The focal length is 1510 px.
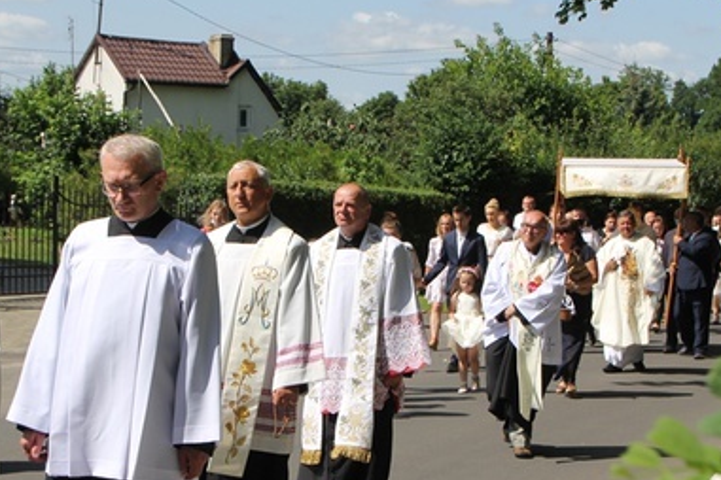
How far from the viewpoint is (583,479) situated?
431 inches

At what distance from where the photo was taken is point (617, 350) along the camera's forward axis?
1889 cm

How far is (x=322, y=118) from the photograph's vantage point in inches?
2481

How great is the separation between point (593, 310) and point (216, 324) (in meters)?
14.7

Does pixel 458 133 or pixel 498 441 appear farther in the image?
pixel 458 133

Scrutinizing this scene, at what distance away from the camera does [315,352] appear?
7.48m

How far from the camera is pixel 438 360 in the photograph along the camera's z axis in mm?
19455

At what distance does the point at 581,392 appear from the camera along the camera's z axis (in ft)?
54.4

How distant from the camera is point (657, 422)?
1.25 meters

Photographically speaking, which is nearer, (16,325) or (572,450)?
(572,450)

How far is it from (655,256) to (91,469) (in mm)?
15893

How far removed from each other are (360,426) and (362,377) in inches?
14.0

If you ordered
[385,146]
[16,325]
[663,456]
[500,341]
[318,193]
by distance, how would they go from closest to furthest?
1. [663,456]
2. [500,341]
3. [16,325]
4. [318,193]
5. [385,146]

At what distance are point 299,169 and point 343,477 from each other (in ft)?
93.7

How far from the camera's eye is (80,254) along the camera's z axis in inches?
230

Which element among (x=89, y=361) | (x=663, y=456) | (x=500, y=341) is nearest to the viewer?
(x=663, y=456)

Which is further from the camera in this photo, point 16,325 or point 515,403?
point 16,325

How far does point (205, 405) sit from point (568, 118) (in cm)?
5187

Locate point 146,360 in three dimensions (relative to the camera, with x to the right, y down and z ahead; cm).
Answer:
(-81, 45, 566)

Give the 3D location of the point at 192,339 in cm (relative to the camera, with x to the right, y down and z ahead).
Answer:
(-65, 38, 576)

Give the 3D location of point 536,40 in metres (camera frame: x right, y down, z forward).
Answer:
(6.92, -7.84, 59.89)

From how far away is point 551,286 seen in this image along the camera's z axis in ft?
40.3

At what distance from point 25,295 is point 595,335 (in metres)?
10.4
